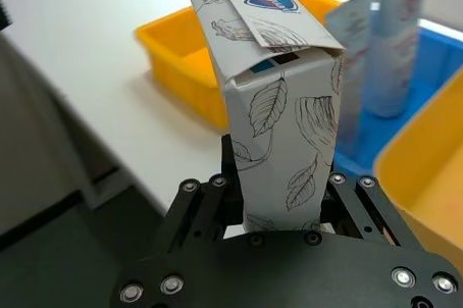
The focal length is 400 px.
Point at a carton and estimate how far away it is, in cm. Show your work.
Position in the image: (276, 60)
Edge pixels: (228, 111), (341, 84)
Apparent size = √((341 − 228)² + (111 − 84)²) = 116 px
Physical size ≈ 3.3 cm
Depth = focal length × physical size ÷ apparent size = 400 × 3.3 ÷ 116 = 11.4 cm
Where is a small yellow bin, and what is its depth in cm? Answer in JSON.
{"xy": [172, 40], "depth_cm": 55.0}
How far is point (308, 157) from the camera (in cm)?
12.4
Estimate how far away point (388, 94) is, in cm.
43.8
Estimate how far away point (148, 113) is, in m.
0.52
